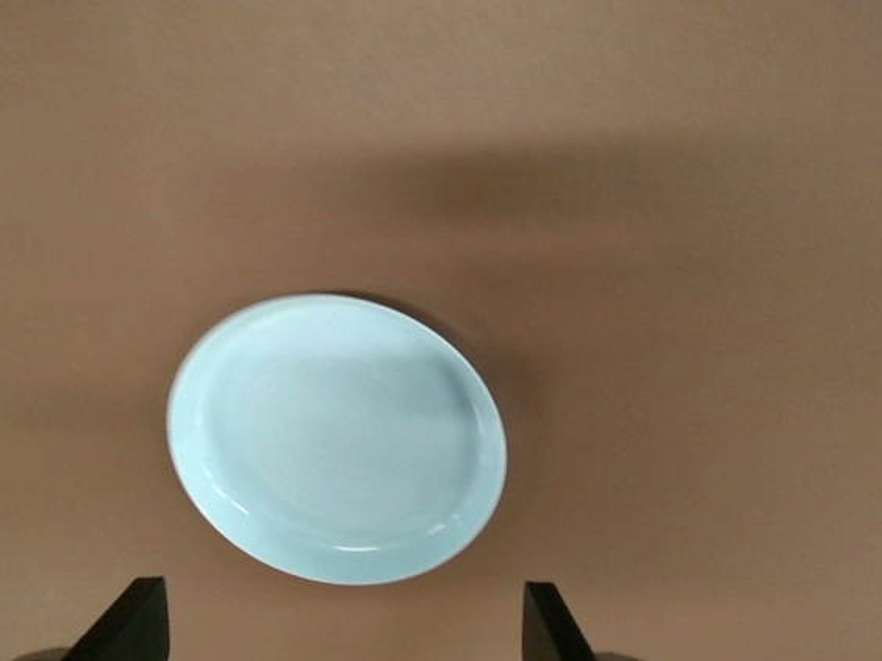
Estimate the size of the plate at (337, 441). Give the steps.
Actual span ≈ 19.0 cm
Edge pixels: (183, 363), (490, 516)
Span in pixels = √((490 - 183)² + (516 - 363)²) = 343 px
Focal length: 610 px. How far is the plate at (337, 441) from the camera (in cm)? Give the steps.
Depth = focal length · actual span / span in pixels = 610 · 19.0 / 343 = 33.8 cm
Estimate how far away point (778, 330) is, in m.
0.292
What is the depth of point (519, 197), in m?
0.279
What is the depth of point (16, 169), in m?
0.299
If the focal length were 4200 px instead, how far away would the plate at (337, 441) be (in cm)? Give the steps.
Depth = focal length · actual span / span in pixels = 4200 · 19.0 / 343 = 232.7 cm
